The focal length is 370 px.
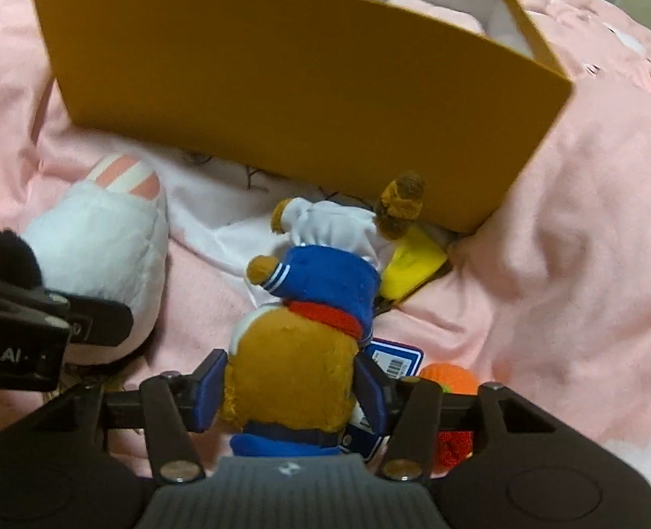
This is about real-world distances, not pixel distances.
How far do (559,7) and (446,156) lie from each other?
0.702m

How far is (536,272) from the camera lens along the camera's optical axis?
185mm

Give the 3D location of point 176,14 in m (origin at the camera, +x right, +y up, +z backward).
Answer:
(-0.070, 0.125, -0.146)

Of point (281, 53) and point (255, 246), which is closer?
point (281, 53)

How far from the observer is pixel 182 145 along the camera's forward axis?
0.745ft

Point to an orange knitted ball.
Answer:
(448, 376)

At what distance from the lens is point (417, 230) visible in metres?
0.227

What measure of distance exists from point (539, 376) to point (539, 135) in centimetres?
11.5

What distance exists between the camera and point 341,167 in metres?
0.214

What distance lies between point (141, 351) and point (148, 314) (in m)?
0.028

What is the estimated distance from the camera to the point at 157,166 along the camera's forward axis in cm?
21.5

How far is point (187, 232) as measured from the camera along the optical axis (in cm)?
20.3

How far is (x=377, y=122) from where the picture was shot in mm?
180

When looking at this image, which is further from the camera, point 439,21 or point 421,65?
point 421,65

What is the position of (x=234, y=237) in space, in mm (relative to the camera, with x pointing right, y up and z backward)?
(-53, 16, -214)

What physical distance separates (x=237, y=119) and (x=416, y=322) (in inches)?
6.01

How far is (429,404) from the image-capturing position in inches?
3.25

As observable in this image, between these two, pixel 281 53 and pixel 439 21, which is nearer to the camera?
pixel 439 21
